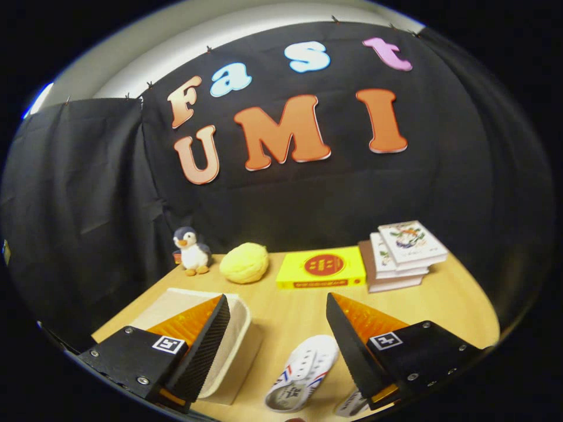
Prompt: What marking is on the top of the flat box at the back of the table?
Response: It has a red rounded emblem with dark markings inside it.

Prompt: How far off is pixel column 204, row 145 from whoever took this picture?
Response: About 0.86 m

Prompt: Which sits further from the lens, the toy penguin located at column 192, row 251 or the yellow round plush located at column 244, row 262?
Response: The toy penguin

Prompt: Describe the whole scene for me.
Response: A wooden table stands in front of a black curtain with colourful letters on it. On the table are a toy penguin, a round yellow soft item, a yellow box, a stack of books or boxes, a cream bin and white shoes. Two black and orange gripper fingers reach in from the bottom of the view.

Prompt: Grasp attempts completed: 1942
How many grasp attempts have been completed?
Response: 1942 grasp attempts

